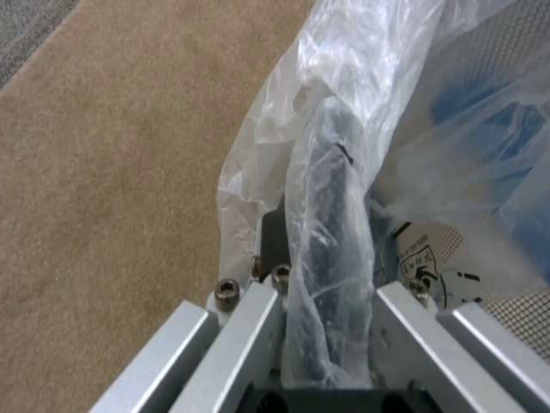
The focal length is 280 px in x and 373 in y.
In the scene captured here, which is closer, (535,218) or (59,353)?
(535,218)

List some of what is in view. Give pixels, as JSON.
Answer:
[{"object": "printed sticker", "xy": [420, 259]}]

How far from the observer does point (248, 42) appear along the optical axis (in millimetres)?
545

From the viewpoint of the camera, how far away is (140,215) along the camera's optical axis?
39.5cm

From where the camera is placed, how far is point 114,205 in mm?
390

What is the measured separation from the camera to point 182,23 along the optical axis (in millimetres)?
516

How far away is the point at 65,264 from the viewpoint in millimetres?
352

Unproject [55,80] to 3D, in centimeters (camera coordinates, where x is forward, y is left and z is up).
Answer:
(42.1, 33.5, 14.7)

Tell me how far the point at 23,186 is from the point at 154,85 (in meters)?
0.21

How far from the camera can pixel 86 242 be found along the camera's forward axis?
0.37 m

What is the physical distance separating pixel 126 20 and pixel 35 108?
185mm

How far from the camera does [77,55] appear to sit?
17.39 inches

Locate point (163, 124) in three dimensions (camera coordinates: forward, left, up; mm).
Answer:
(446, 178, 102)

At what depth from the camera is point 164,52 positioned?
0.49 m

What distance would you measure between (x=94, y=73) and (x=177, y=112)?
0.14m

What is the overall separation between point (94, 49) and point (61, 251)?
257 mm

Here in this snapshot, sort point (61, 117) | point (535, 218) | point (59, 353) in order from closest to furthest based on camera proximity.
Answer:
1. point (535, 218)
2. point (59, 353)
3. point (61, 117)

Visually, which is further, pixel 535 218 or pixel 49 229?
pixel 49 229
